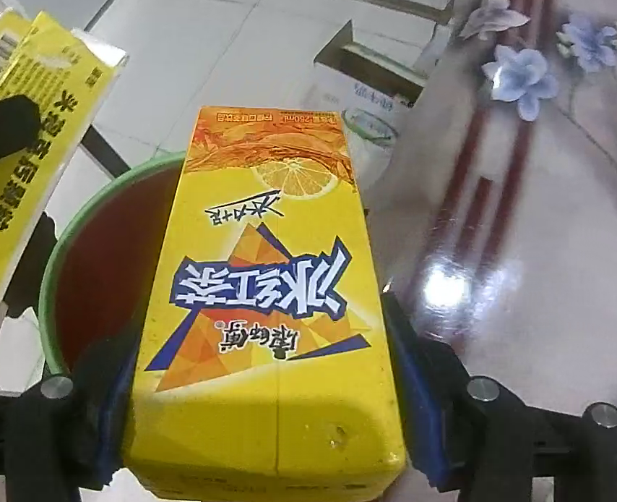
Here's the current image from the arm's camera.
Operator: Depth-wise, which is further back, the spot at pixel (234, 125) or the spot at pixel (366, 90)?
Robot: the spot at pixel (366, 90)
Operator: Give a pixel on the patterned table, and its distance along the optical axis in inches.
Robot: (593, 155), 10 in
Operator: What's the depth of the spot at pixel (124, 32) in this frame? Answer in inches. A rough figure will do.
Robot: approximately 51 in
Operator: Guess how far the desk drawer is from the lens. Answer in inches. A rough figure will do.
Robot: not in view
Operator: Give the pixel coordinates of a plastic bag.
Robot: not in frame
